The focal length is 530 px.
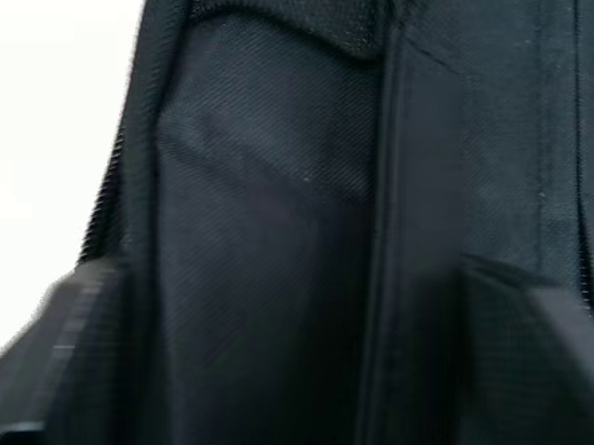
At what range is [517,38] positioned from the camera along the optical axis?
0.116 meters

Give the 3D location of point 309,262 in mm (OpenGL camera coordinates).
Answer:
(2, -7, -93)

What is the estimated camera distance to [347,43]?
0.329 feet

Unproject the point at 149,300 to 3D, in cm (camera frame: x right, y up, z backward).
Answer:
(-2.3, -1.2, -8.2)

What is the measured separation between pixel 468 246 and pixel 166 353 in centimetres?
5.7

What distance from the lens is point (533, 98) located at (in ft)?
0.374

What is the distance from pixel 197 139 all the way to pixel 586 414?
0.223ft

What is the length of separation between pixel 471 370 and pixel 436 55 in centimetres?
6.0

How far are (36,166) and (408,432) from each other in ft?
0.289

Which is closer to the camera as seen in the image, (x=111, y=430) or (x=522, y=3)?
(x=111, y=430)

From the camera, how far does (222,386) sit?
0.084 meters

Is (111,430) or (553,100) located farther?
(553,100)

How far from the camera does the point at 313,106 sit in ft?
0.324

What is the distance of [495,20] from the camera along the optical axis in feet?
0.379

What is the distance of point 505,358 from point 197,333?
46 mm

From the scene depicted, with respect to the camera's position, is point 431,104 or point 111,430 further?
point 431,104

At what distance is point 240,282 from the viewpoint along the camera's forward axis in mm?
89

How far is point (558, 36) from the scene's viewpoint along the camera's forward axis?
0.118m

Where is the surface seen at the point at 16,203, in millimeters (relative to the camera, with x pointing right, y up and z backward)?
(-58, 4, -104)

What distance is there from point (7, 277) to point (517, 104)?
10.9 centimetres

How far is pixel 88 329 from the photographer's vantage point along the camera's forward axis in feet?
0.211
